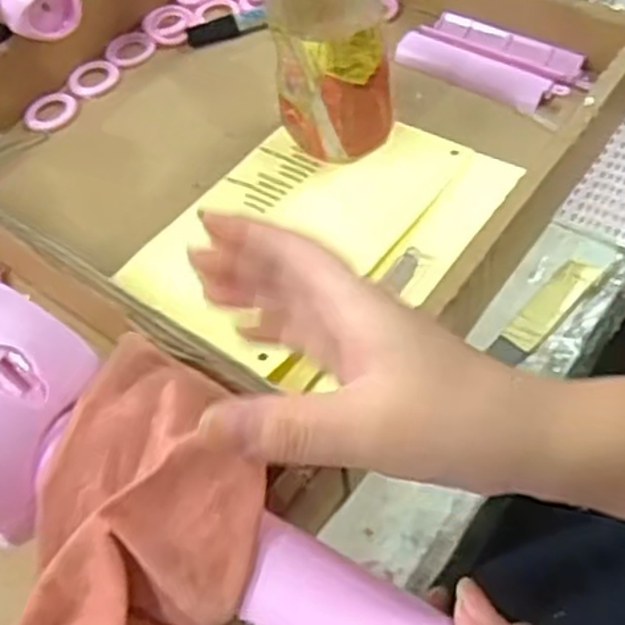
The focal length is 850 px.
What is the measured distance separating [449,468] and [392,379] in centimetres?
3.3

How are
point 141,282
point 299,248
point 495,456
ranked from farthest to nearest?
point 141,282, point 299,248, point 495,456

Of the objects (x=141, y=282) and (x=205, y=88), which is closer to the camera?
(x=141, y=282)

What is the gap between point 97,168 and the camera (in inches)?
22.47

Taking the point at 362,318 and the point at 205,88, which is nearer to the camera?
the point at 362,318

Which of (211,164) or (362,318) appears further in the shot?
(211,164)

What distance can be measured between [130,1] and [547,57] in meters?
0.32

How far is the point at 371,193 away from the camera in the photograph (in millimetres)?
533

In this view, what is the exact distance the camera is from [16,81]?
620 millimetres

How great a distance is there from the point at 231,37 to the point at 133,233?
18.4cm

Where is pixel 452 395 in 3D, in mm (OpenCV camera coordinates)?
(45, 26, 282)

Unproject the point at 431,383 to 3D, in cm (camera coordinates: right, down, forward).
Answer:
(3.9, 2.2, 28.2)

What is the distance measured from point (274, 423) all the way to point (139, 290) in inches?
10.16

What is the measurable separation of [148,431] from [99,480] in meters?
0.03

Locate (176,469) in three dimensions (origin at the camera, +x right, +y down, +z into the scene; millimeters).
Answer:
(-49, 55, 319)

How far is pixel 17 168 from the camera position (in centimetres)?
57.5

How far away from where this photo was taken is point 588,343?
464 millimetres

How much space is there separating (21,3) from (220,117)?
0.494 ft

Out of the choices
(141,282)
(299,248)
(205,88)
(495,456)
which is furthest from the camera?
(205,88)

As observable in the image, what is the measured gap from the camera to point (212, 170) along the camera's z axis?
0.56 metres

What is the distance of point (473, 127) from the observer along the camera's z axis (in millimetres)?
550

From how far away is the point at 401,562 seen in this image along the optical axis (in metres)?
0.41

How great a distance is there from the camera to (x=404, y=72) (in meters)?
0.59
